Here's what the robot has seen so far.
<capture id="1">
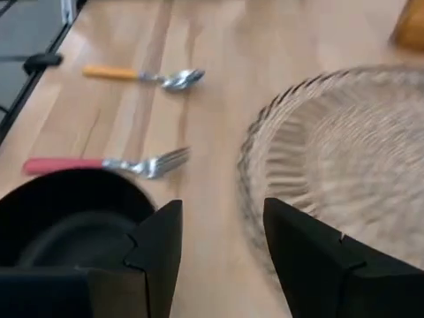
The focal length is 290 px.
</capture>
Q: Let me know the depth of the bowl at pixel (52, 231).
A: 0.264 metres.
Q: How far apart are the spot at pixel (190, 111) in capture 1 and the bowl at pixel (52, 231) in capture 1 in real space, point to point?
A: 0.208 metres.
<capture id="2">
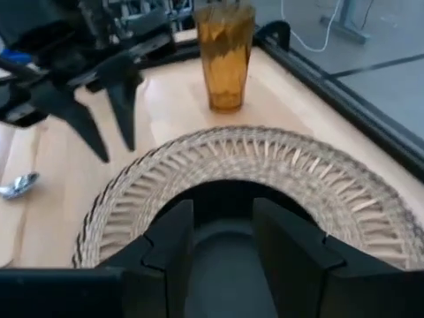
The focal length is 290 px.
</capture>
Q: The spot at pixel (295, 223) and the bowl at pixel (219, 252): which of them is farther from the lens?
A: The bowl at pixel (219, 252).
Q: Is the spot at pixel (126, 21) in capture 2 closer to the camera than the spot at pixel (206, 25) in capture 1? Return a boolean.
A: True
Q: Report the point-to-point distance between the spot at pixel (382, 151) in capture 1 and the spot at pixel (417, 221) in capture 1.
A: 0.081 metres.
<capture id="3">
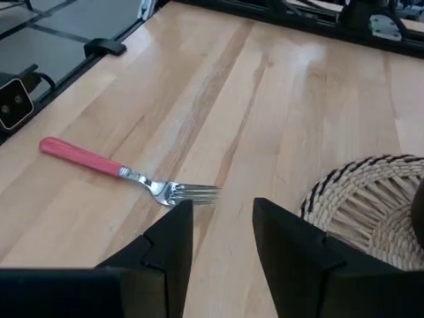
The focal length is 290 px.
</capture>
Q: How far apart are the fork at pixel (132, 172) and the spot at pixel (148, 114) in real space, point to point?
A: 0.098 metres.
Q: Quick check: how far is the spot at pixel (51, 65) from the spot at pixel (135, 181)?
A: 2.012 metres.
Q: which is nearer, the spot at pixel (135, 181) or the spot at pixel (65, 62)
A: The spot at pixel (135, 181).
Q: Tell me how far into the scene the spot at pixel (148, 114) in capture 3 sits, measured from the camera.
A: 0.341 metres.
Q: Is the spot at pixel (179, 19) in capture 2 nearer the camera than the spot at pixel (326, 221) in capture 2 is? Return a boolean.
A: False
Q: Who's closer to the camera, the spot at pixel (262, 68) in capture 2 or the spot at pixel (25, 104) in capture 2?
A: The spot at pixel (25, 104) in capture 2.
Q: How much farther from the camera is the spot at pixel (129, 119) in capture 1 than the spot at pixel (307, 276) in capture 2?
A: 0.295 metres.
